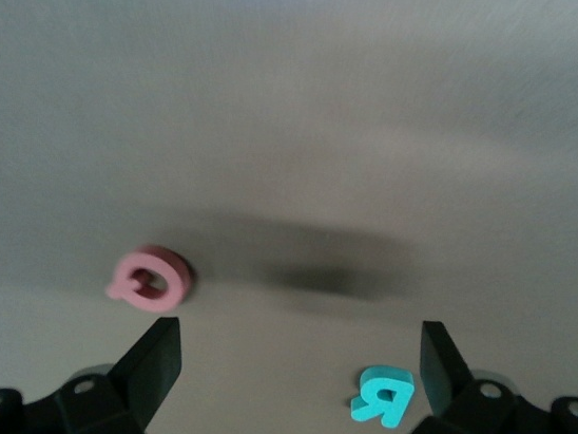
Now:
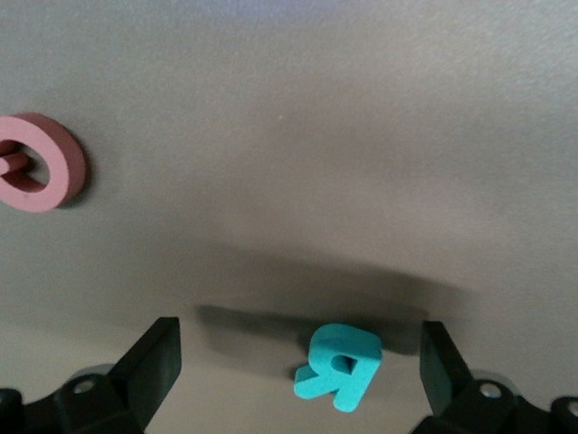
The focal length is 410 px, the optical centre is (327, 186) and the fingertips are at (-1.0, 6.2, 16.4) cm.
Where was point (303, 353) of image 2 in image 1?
[355, 387]
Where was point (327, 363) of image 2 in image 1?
[374, 395]
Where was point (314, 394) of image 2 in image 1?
[366, 417]
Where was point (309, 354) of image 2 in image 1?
[360, 389]
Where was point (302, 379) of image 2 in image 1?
[356, 407]
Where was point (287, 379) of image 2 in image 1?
[345, 406]
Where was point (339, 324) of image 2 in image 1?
[380, 366]
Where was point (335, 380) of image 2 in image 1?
[381, 406]
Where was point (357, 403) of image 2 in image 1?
[398, 421]
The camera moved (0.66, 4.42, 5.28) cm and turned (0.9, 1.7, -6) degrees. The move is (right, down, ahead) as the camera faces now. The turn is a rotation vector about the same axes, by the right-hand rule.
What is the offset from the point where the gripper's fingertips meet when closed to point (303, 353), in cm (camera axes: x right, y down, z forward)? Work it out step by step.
Match in image 1: (355, 387)
Lens distortion: small
Corrected for the turn = (355, 387) rotated by (-0.9, -1.7, 6) degrees = (321, 396)
Parallax in y = 396 − 353 = 43 px
Pixels from centre = 396 − 186 = 210 px
Depth = (focal length × move down − pixels from centre × move ahead) ÷ parallax = (410 × 4.42 − 210 × 5.28) ÷ 43 = (1812.2 − 1108.8) ÷ 43 = 703.4 ÷ 43 = 16.4 cm
Right of the camera = (x − centre x) × depth ÷ focal length = (303 − 327) × 16.4 ÷ 410 = -1.0 cm
Down from the camera = (y − centre y) × depth ÷ focal length = (353 − 186) × 16.4 ÷ 410 = 6.7 cm
Offset = (right, down, depth) − fingertips = (-1.0, 6.7, 16.4) − (-1.0, 6.2, 16.4) = (0.0, 0.5, 0.0) cm
If I closed now, would that point be between the fingertips? yes
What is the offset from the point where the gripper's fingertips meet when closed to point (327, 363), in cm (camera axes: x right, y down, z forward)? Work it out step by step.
Match in image 1: (374, 395)
Lens distortion: small
Corrected for the turn = (374, 395) rotated by (-0.9, -1.7, 6) degrees = (340, 406)
Parallax in y = 406 − 363 = 43 px
Pixels from centre = 406 − 186 = 220 px
Depth = (focal length × move down − pixels from centre × move ahead) ÷ parallax = (410 × 4.42 − 220 × 5.28) ÷ 43 = (1812.2 − 1161.6) ÷ 43 = 650.6 ÷ 43 = 15.1 cm
Right of the camera = (x − centre x) × depth ÷ focal length = (327 − 327) × 15.1 ÷ 410 = 0.0 cm
Down from the camera = (y − centre y) × depth ÷ focal length = (363 − 186) × 15.1 ÷ 410 = 6.5 cm
Offset = (right, down, depth) − fingertips = (0.0, 6.5, 15.1) − (-1.0, 6.2, 16.4) = (1.0, 0.3, -1.3) cm
If I closed now, would that point be between the fingertips? yes
